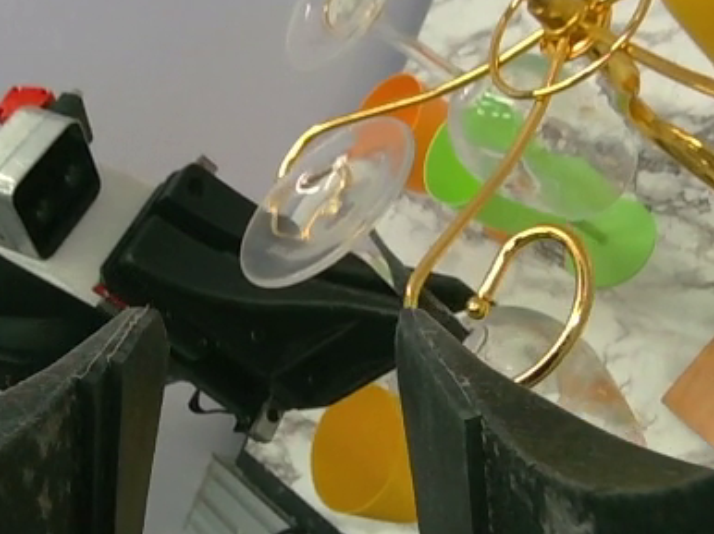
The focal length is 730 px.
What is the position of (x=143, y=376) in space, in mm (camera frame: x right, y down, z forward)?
(-37, 19, 125)

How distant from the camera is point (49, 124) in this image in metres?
0.245

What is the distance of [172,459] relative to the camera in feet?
2.782

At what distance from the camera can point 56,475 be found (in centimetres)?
8.4

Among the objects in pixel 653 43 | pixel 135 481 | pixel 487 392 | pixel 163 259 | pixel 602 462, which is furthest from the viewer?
pixel 653 43

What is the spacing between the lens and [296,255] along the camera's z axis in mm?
225

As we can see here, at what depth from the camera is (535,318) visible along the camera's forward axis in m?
0.272

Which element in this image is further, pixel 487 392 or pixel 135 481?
pixel 135 481

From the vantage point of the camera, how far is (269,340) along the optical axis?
0.903 feet

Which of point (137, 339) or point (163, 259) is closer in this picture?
point (137, 339)

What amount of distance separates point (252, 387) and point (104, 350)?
0.586 feet

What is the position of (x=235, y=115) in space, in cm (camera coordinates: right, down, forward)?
(-13.9, -17.4, 81.8)

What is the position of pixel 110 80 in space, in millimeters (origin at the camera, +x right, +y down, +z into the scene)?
(-258, -195, 733)

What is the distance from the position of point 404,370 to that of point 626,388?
1.418ft

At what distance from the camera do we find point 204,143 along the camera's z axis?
2.630 ft

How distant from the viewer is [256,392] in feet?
0.955

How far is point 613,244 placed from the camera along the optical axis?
0.563m

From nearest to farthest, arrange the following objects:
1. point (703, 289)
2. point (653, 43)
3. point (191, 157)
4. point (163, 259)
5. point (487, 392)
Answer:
point (487, 392) → point (163, 259) → point (703, 289) → point (653, 43) → point (191, 157)

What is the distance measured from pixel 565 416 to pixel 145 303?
0.655 ft

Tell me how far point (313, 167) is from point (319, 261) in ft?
0.136

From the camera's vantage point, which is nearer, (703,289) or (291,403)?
(291,403)

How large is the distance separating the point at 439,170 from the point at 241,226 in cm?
25.6

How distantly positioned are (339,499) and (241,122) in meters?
0.492
